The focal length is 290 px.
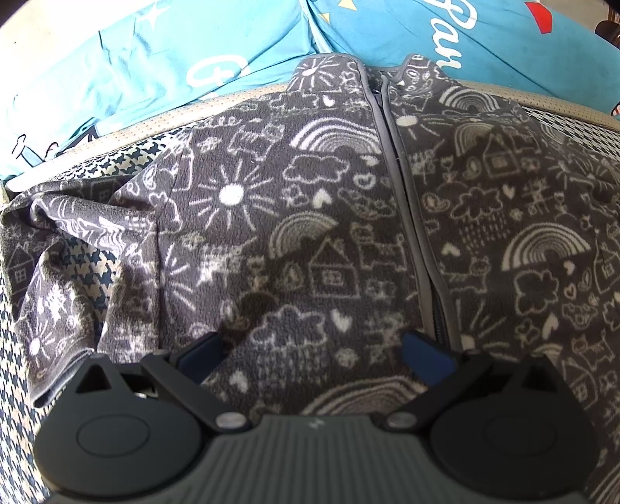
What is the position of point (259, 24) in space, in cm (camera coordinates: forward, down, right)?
(23.6, -27.6, -6.5)

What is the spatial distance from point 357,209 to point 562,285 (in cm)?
14.6

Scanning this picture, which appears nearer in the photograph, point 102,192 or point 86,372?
point 86,372

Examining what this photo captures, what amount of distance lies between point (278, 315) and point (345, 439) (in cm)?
10.0

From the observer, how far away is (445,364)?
3.73 inches

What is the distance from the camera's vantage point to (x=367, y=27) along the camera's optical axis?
24.2cm

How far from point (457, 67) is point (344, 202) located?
0.934 feet

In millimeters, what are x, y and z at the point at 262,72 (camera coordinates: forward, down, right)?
(276, -227, -62)

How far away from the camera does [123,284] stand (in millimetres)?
152

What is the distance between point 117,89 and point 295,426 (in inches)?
16.73

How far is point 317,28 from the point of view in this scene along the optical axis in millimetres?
240

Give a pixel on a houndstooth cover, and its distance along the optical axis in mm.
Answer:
(116, 163), 259 mm

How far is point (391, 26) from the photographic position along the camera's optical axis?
24.0cm

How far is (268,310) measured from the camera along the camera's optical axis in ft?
0.492

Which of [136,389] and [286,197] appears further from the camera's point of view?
[286,197]

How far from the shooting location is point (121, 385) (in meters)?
0.064

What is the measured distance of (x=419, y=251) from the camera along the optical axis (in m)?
0.166

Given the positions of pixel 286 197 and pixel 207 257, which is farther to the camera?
pixel 286 197
